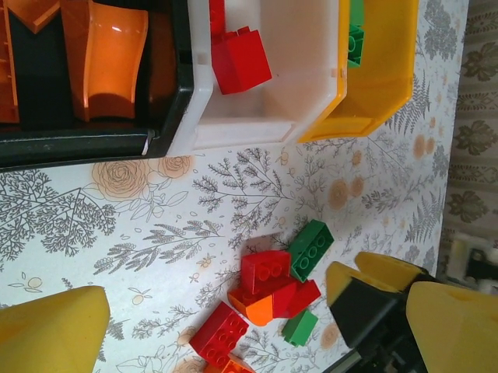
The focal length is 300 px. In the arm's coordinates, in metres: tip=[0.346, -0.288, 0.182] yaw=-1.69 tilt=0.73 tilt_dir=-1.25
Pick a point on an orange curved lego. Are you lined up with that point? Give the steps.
Orange curved lego: pixel (104, 35)
Where the gripper would land if it went straight down: (114, 208)
Error right in the picture ≈ -0.009 m
Error up in the picture ≈ 0.105 m
Picture right, in the arm's axes = (cos(yaw), sin(yaw)) = (cos(-1.69), sin(-1.69)) = (-0.119, -0.993)
Picture up, in the arm's axes = (-sin(yaw), cos(yaw)) = (0.993, -0.119)
Move = error right · picture right + error up · picture up = -0.009 · (-0.119, -0.993) + 0.105 · (0.993, -0.119) = (0.105, -0.004) m
Target = tip + move = (0.346, -0.288) + (0.105, -0.004) = (0.451, -0.292) m
Distance to move = √(0.105² + (-0.004)²) = 0.105 m
Lined up (within 0.02 m)? 0.105 ≥ 0.02, so no
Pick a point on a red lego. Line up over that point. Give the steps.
Red lego: pixel (219, 334)
Where the gripper would land if it went straight down: (114, 208)
Error right in the picture ≈ 0.075 m
Error up in the picture ≈ -0.126 m
Picture right, in the arm's axes = (cos(yaw), sin(yaw)) = (cos(-1.69), sin(-1.69)) = (-0.119, -0.993)
Picture up, in the arm's axes = (-sin(yaw), cos(yaw)) = (0.993, -0.119)
Move = error right · picture right + error up · picture up = 0.075 · (-0.119, -0.993) + (-0.126) · (0.993, -0.119) = (-0.134, -0.059) m
Target = tip + move = (0.346, -0.288) + (-0.134, -0.059) = (0.212, -0.347) m
Distance to move = √((-0.134)² + (-0.059)²) = 0.146 m
Already lined up (within 0.02 m)? 0.146 ≥ 0.02, so no
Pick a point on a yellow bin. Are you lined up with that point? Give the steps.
Yellow bin: pixel (381, 85)
Where the gripper would land if it went straight down: (114, 208)
Error right in the picture ≈ 0.257 m
Error up in the picture ≈ 0.101 m
Picture right, in the arm's axes = (cos(yaw), sin(yaw)) = (cos(-1.69), sin(-1.69)) = (-0.119, -0.993)
Picture up, in the arm's axes = (-sin(yaw), cos(yaw)) = (0.993, -0.119)
Move = error right · picture right + error up · picture up = 0.257 · (-0.119, -0.993) + 0.101 · (0.993, -0.119) = (0.070, -0.267) m
Target = tip + move = (0.346, -0.288) + (0.070, -0.267) = (0.416, -0.555) m
Distance to move = √(0.070² + (-0.267)²) = 0.276 m
Lined up (within 0.02 m)? 0.276 ≥ 0.02, so no
